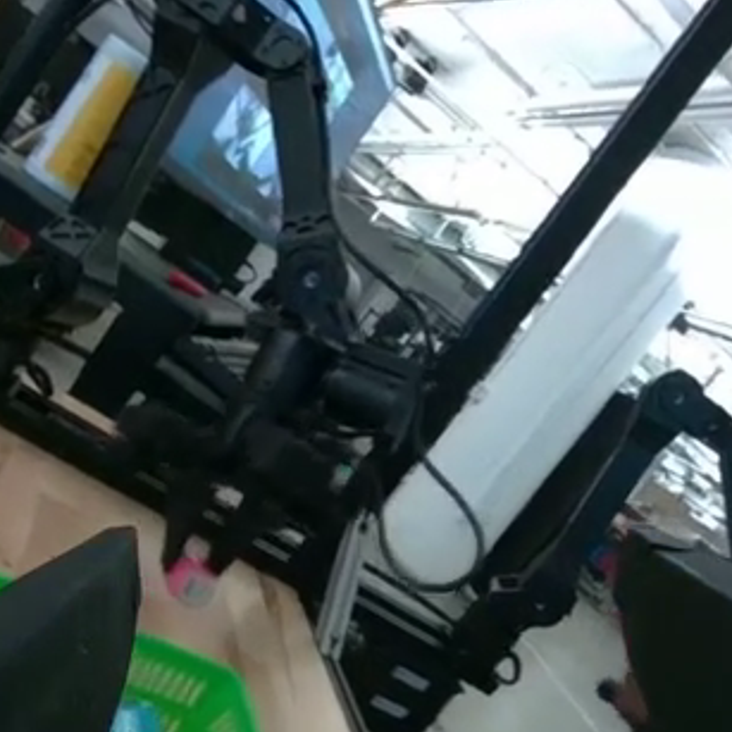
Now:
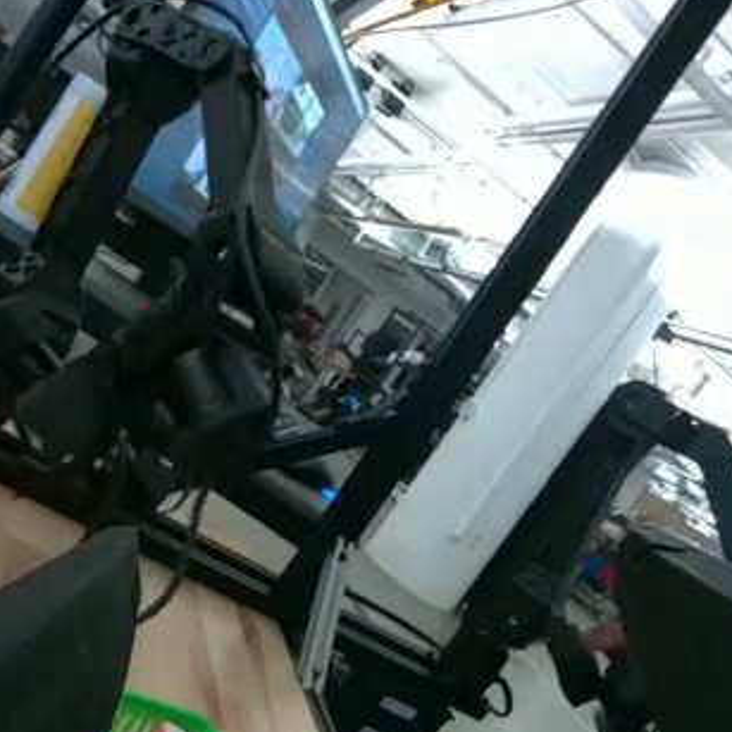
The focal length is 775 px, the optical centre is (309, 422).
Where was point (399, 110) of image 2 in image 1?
[422, 88]
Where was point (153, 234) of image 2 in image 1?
[177, 202]
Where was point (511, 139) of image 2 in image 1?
[534, 121]
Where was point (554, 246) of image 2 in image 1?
[580, 233]
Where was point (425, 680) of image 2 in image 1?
[437, 652]
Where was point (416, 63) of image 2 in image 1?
[440, 40]
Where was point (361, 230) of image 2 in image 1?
[377, 209]
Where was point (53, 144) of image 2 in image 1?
[83, 107]
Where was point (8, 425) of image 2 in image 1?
[32, 382]
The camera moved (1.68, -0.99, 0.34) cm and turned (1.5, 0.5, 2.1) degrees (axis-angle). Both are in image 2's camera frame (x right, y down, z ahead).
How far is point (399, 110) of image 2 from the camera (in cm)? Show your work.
In image 1: (422, 88)
Lens distortion: small
Corrected for the turn = (422, 88) rotated by (-1.5, -0.5, -2.1) degrees = (402, 108)
Parallax in x = 402 − 399 = 3 px, too small to triangulate
Estimated depth ≈ 492.4 cm
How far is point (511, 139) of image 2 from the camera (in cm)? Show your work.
In image 1: (534, 121)
Lens distortion: small
Corrected for the turn = (534, 121) rotated by (-1.5, -0.5, -2.1) degrees = (514, 137)
Parallax in x = 514 − 511 = 3 px, too small to triangulate
Estimated depth ≈ 473.9 cm
